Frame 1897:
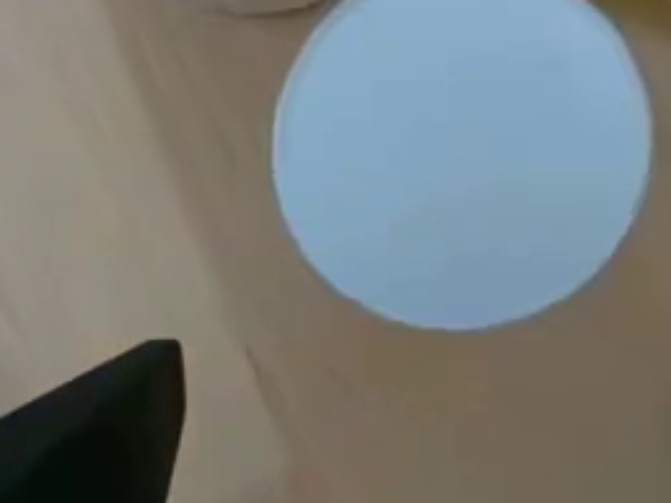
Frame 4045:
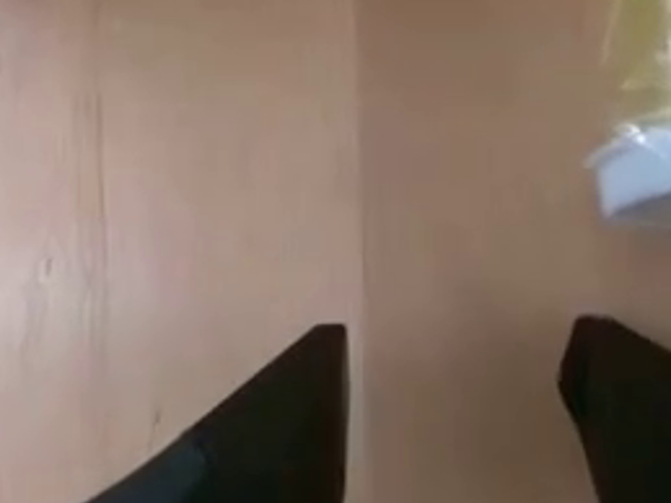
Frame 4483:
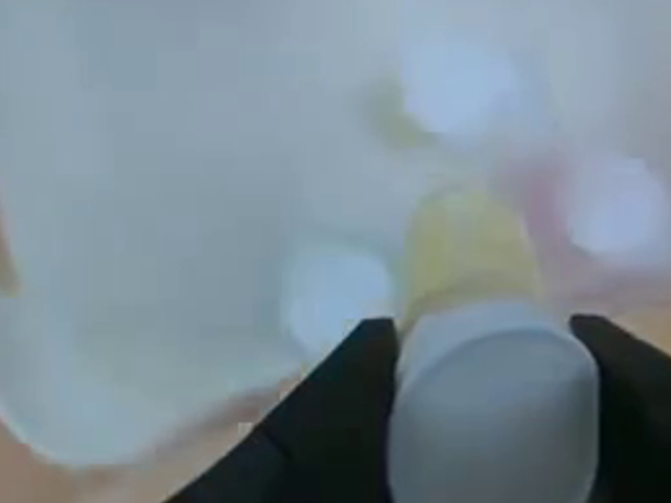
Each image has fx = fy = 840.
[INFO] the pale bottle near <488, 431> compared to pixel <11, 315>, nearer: the pale bottle near <488, 431>
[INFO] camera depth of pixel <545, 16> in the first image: 9.5 cm
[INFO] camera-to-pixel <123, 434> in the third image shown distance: 26.6 cm
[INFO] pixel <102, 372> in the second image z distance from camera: 13.0 cm
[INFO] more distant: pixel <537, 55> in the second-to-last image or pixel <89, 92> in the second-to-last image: pixel <89, 92> in the second-to-last image
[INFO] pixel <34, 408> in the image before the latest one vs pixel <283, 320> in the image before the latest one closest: pixel <283, 320> in the image before the latest one
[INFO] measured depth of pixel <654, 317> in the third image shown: 27.4 cm
